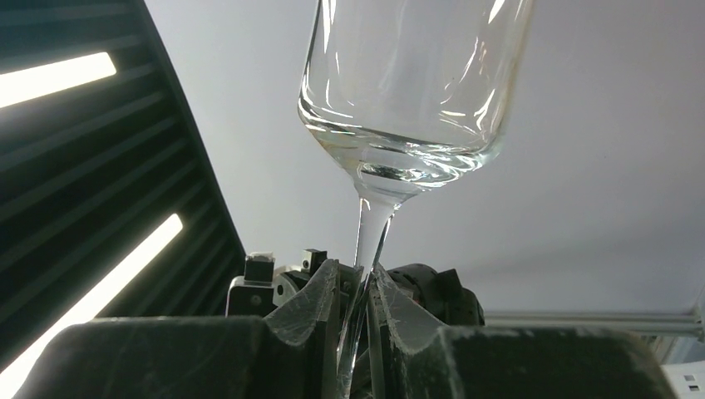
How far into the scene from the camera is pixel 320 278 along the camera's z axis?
4.58 inches

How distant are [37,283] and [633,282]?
207.0 cm

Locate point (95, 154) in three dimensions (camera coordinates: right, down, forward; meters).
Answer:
(-1.293, -0.246, 1.748)

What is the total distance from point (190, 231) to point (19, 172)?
40.44 inches

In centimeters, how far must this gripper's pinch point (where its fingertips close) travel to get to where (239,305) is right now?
17.1

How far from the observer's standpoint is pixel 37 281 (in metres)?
1.510

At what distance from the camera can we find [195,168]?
7.923ft

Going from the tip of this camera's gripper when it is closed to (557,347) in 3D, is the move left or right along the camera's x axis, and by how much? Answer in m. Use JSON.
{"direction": "right", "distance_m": 0.020}

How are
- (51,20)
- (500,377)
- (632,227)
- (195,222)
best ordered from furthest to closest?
(195,222) > (51,20) > (632,227) > (500,377)

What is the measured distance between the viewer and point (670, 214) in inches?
23.70

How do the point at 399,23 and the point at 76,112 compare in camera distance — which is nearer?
the point at 399,23

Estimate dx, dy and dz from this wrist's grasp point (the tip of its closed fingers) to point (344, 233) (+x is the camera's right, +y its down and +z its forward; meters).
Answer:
(-0.028, 0.035, 0.599)

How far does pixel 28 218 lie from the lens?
147.2 centimetres

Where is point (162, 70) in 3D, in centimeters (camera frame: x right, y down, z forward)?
(-117.3, -80.0, 213.3)

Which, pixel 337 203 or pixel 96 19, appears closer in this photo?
pixel 337 203

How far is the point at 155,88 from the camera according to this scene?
208.6cm

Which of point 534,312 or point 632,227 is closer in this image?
point 632,227

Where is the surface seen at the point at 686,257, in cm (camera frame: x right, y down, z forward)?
(59.1, 9.5, 64.4)

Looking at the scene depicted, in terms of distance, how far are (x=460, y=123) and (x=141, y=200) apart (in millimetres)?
2270

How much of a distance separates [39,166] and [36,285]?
0.502m

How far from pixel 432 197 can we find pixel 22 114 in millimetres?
1730

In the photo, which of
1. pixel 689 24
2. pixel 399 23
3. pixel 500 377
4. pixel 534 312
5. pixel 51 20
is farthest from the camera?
pixel 51 20

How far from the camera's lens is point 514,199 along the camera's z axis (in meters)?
0.641

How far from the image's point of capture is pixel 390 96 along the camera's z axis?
114 mm

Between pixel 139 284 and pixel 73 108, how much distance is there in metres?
0.964

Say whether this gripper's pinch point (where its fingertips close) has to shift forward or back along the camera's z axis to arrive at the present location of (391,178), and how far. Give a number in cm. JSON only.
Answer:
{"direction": "back", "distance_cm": 2.7}

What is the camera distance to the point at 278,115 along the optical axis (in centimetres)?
62.7
